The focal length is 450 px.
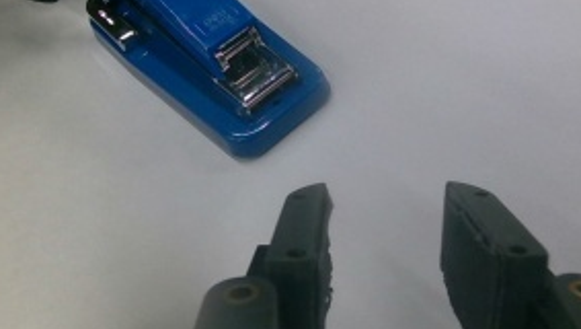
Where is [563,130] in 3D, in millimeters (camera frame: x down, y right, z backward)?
(-12, 98, -150)

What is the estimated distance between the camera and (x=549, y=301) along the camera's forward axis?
6.4 cm

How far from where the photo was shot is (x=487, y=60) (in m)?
0.18

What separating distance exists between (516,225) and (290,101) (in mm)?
111

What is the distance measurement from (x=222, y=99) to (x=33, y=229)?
8.7cm

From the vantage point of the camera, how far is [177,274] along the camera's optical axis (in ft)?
0.51

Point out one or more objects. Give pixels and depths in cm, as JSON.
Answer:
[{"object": "stapler", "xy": [210, 44], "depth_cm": 16.6}]

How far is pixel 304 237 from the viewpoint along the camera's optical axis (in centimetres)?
8.1

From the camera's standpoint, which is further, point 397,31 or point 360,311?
point 397,31

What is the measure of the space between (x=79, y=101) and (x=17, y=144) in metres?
0.03

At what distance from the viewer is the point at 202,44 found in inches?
6.54

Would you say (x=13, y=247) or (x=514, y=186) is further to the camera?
(x=13, y=247)

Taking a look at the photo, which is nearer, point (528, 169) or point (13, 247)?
point (528, 169)

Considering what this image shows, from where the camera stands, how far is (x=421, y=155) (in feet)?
0.52

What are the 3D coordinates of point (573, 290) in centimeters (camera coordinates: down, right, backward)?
(1.9, 4.4, -6.3)

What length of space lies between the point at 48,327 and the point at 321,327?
11.9cm

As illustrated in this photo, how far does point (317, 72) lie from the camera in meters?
0.18

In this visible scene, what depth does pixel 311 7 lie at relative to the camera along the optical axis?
220 mm
